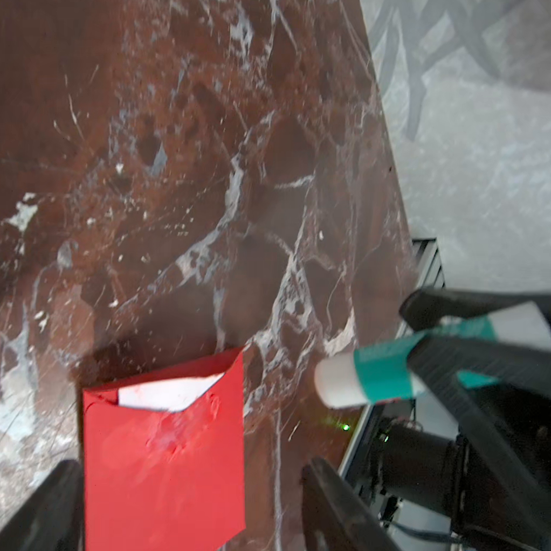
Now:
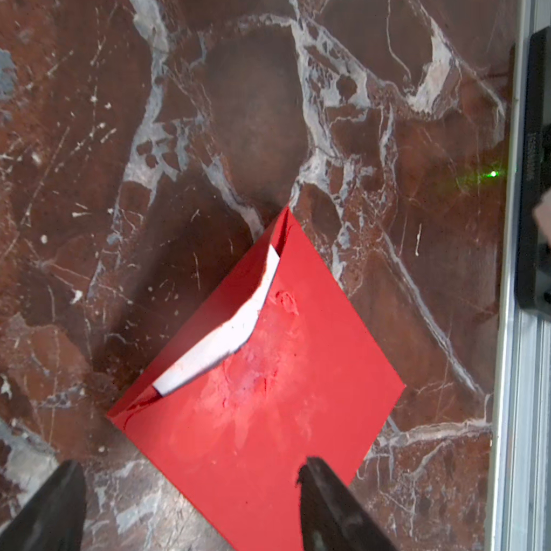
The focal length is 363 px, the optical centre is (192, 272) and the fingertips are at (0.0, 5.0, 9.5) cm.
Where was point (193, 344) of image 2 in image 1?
[152, 385]
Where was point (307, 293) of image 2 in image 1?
[225, 410]
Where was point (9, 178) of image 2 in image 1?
[127, 213]
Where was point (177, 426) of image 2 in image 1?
[114, 434]
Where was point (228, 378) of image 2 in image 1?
[158, 426]
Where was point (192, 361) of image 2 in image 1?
[146, 397]
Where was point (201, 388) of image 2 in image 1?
[141, 419]
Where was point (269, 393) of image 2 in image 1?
[173, 458]
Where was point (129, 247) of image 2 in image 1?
[155, 299]
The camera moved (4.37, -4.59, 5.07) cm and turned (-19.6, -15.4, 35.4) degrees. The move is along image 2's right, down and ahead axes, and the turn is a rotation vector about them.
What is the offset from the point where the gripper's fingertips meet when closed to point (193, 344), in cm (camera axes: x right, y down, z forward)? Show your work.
Match in image 1: (152, 385)
Lens distortion: small
Without the rotation = (152, 385) rotated by (19.6, 15.4, -35.4) degrees = (279, 238)
Shift in y = 238 − 344 = -106 px
Pixels from centre = 238 − 272 = -34 px
Depth = (focal length × move down − pixels from centre × move ahead) / shift = (363 × (-4.59) − (-34) × 5.07) / (-106) = (-1666.17 − (-172.38)) / (-106) = -1493.79 / (-106) = 14.1 cm
Right of the camera ≈ 0.0 cm
Down from the camera ≈ 2.6 cm
Offset = (right, down, depth) − fingertips = (0.0, 2.6, 14.1) − (0.0, 5.0, 9.5) = (0.0, -2.4, 4.6) cm
Between the fingers? no
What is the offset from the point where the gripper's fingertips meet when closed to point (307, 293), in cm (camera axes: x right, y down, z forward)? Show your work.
Match in image 1: (225, 410)
Lens distortion: small, but non-square pixels can throw off triangulation
Depth ≈ 16.0 cm
Right of the camera = (x − centre x) × depth / focal length = (307 − 192) × 16.0 / 363 = 5.1 cm
Down from the camera = (y − centre y) × depth / focal length = (293 − 272) × 16.0 / 363 = 0.9 cm
Offset = (right, down, depth) − fingertips = (5.1, 0.9, 16.0) − (0.0, 5.0, 9.5) = (5.1, -4.1, 6.5) cm
Between the fingers? no
